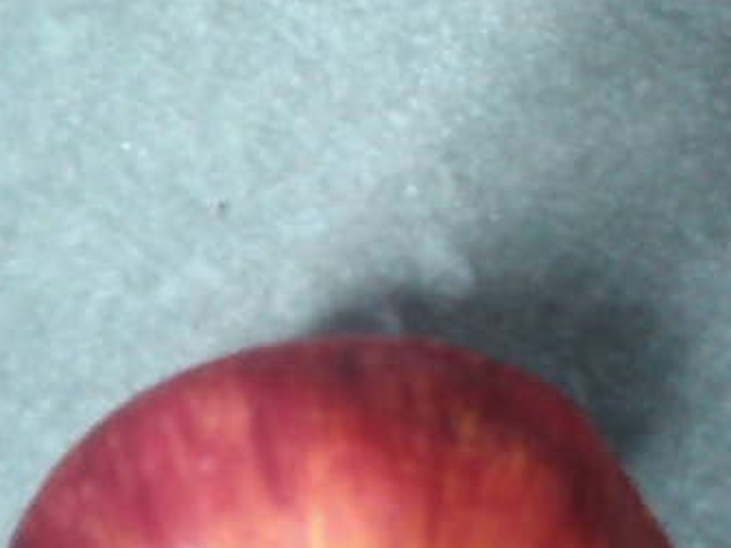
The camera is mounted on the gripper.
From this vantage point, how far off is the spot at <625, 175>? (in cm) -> 13.8 cm from the camera.
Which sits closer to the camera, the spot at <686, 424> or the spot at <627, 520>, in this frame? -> The spot at <627, 520> is the nearer one.
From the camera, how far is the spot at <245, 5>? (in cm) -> I'd estimate 14.1 cm.
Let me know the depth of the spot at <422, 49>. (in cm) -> It's about 14.0 cm away.
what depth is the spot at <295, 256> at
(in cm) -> It's 13.9 cm away.
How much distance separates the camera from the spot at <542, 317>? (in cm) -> 13.7 cm.
